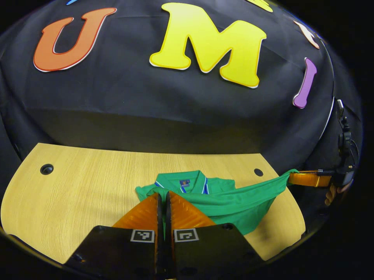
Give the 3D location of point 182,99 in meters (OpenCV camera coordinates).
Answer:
(-0.007, -0.098, 0.252)

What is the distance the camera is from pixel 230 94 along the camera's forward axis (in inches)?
10.41

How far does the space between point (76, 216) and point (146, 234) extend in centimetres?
26.9

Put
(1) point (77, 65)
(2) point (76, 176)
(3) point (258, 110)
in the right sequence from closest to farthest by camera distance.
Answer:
(1) point (77, 65) < (2) point (76, 176) < (3) point (258, 110)

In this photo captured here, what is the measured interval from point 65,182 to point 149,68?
14.88 inches

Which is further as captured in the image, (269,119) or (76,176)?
(269,119)

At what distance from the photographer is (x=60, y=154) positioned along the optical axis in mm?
239

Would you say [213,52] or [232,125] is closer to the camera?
[213,52]

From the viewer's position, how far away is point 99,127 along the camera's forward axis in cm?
24.9

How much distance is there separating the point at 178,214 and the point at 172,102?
0.233 metres

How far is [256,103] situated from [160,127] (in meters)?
0.274

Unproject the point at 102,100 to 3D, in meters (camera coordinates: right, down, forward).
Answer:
(-0.172, -0.098, 0.205)

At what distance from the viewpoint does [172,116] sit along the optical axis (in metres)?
0.277

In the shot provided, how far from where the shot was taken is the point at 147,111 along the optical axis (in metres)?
0.252

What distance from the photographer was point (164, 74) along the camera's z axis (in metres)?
0.204

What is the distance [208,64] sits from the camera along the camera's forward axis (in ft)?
0.659

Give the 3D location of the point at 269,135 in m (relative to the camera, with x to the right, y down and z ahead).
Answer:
(0.326, -0.024, 0.406)

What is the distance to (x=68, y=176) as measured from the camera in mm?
207

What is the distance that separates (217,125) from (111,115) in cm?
26.5

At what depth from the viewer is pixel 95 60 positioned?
0.459 feet

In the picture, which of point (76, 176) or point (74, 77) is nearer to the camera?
point (74, 77)

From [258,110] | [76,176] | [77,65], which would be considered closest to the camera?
[77,65]

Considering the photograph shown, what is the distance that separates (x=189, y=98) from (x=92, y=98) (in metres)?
0.211
